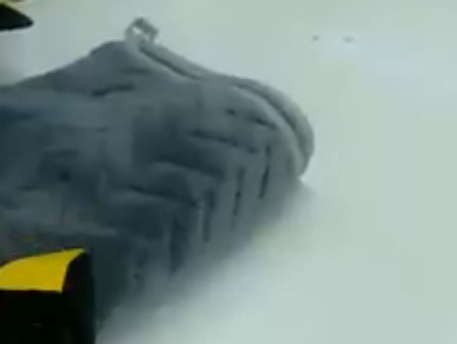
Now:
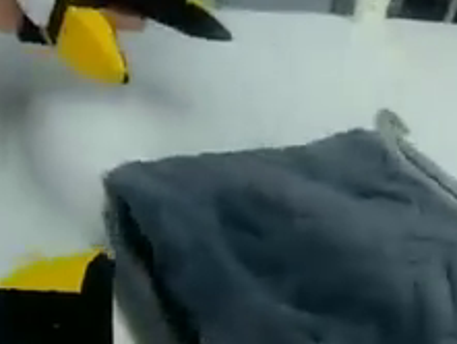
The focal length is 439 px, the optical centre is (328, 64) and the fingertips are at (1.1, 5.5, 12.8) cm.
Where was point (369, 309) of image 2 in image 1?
[60, 177]
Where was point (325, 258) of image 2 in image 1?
[34, 143]
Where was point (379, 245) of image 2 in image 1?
[80, 123]
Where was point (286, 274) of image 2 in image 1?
[9, 165]
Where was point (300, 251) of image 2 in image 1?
[18, 144]
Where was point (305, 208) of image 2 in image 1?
[31, 110]
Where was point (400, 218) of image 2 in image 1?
[116, 100]
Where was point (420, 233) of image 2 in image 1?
[126, 106]
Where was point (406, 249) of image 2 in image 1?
[103, 121]
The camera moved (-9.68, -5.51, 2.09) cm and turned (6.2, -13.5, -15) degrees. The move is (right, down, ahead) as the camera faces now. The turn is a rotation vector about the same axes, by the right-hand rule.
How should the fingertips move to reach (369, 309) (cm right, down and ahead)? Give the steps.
In image 1: (60, 177)
Lens distortion: too large to triangulate
Depth by eye ≈ 14.7 cm
Right of the camera ≈ 1.5 cm
Down from the camera ≈ 9.3 cm
From the fingertips = (right, down, depth) - fingertips = (1.5, 9.3, 14.7) - (1.1, 5.5, 12.8) = (0.4, 3.8, 1.9) cm
Between the fingers? no
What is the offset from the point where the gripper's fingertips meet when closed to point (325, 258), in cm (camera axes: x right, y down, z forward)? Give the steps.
In image 1: (34, 143)
Lens distortion: too large to triangulate
Depth by eye ≈ 17.0 cm
Right of the camera ≈ -0.1 cm
Down from the camera ≈ 8.0 cm
From the fingertips = (right, down, depth) - fingertips = (-0.1, 8.0, 17.0) - (1.1, 5.5, 12.8) = (-1.2, 2.5, 4.2) cm
Between the fingers? no
